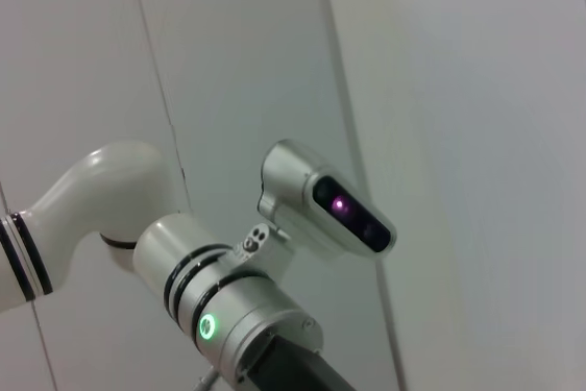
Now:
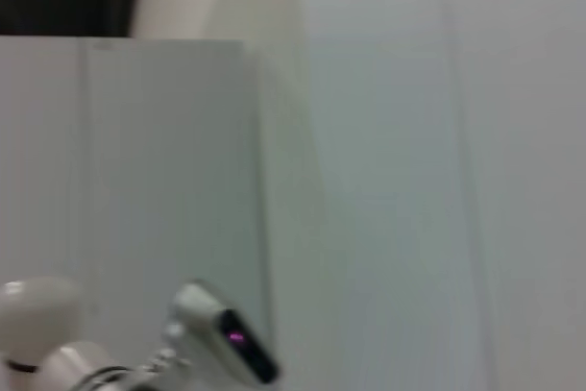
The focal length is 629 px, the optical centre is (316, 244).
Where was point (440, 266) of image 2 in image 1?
[562, 86]
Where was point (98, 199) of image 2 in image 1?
[170, 54]
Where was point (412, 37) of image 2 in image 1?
out of view
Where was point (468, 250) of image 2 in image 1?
out of view
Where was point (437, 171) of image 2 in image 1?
out of view
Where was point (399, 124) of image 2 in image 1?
out of view
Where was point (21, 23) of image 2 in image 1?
out of view
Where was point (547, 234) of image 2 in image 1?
out of view
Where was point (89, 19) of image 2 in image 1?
out of view
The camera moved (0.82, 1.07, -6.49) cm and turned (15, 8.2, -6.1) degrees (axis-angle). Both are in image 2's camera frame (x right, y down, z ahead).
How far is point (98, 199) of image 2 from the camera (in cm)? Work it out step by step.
Same point in image 1: (170, 54)
Lens distortion: small
Without the rotation = (170, 54) rotated by (-15, -8.2, 6.1) degrees = (93, 201)
Parallax in x = 93 - 98 = -5 px, too small to triangulate
Depth: about 144.1 cm
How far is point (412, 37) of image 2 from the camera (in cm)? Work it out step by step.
Same point in image 1: out of view, so can't triangulate
Depth: about 72.4 cm
